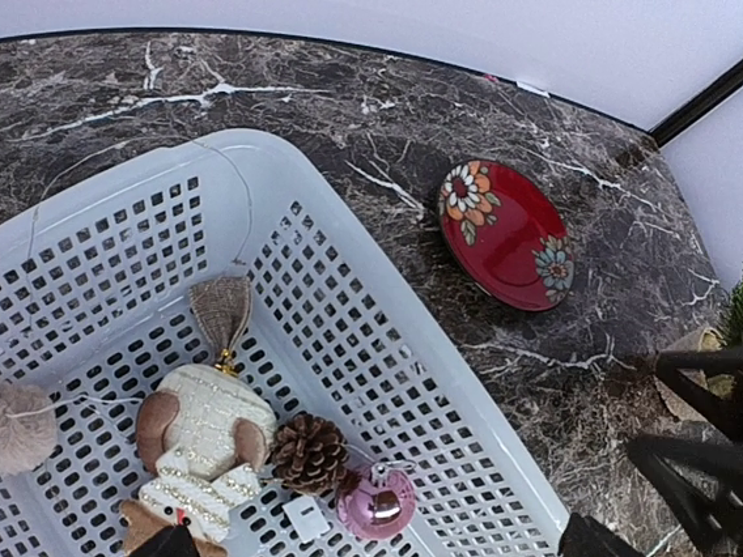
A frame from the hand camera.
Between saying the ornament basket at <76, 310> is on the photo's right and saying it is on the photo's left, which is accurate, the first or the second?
The second
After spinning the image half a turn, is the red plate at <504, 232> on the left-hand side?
Yes
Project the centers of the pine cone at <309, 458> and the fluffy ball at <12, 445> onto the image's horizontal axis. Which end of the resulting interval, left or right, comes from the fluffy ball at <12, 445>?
Left
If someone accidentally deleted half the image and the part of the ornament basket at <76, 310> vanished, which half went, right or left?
Left
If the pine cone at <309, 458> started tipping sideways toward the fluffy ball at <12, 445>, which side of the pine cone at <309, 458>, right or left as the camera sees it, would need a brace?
Left
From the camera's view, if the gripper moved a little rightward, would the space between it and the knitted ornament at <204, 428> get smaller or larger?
Larger
